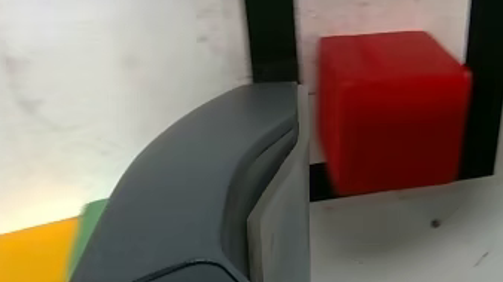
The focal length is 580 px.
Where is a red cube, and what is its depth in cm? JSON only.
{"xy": [392, 91], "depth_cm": 16.9}
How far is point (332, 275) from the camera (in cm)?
25.8
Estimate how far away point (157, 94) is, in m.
0.204
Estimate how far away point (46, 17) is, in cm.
18.5
